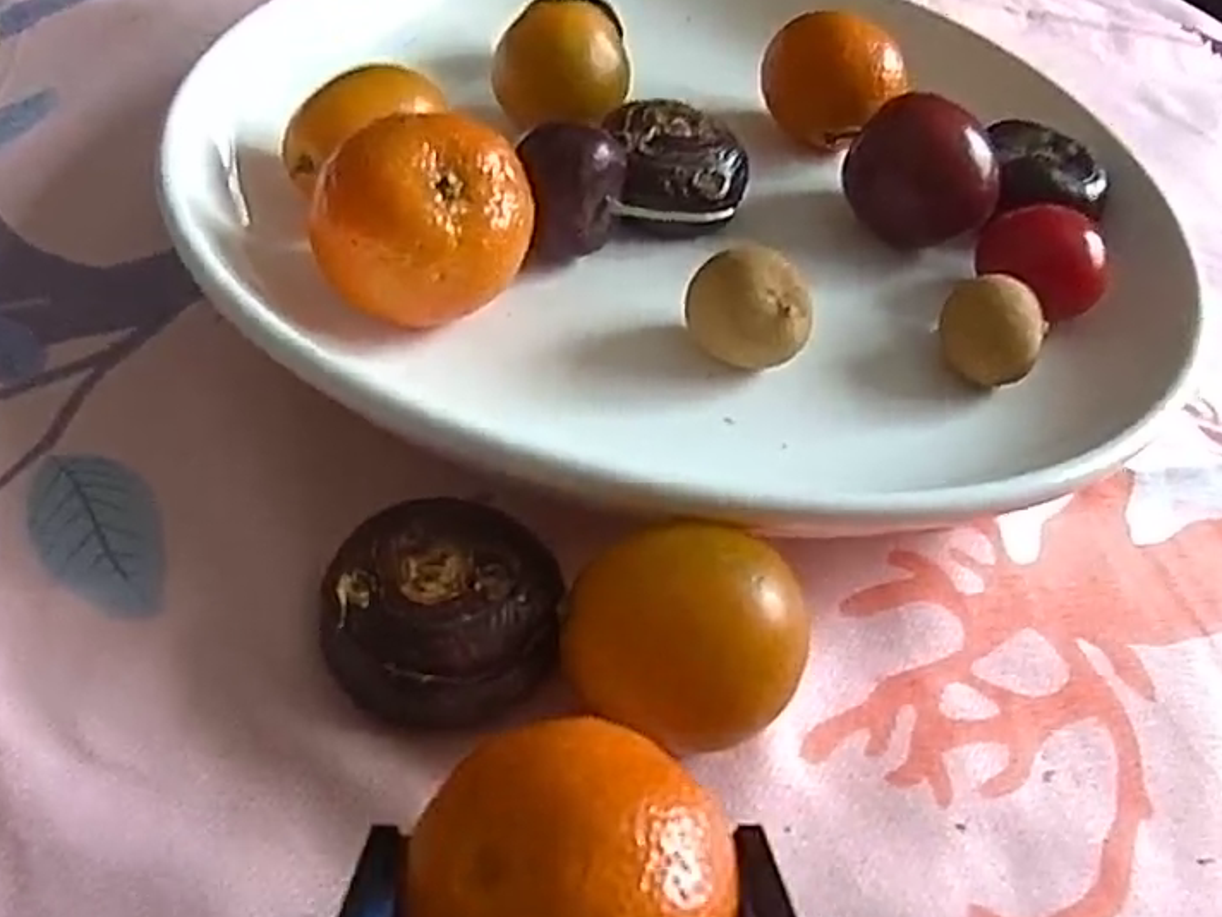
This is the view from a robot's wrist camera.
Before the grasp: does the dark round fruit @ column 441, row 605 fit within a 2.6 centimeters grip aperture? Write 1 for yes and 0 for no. 0
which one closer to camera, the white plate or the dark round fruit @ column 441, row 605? dark round fruit
